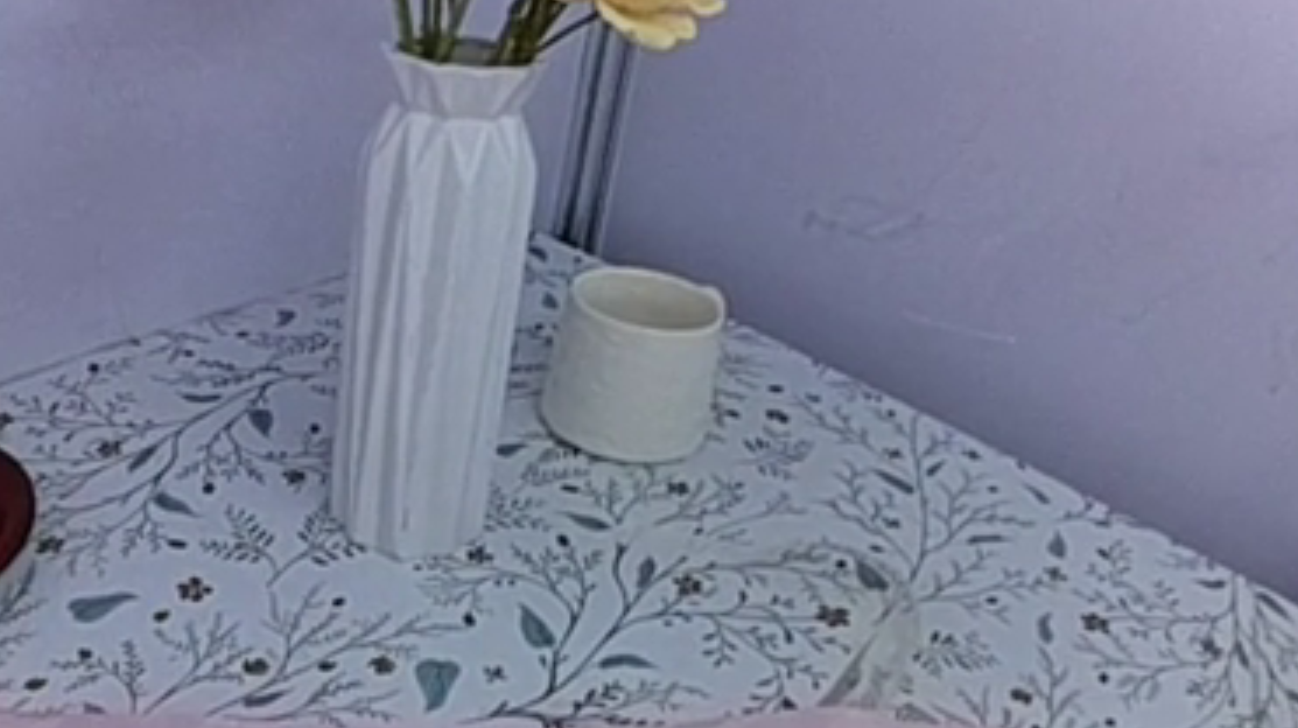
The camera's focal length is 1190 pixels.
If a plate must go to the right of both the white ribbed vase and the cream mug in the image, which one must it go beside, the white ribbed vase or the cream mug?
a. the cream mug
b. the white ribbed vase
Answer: a
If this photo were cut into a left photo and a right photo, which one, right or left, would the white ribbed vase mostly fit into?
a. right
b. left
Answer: b
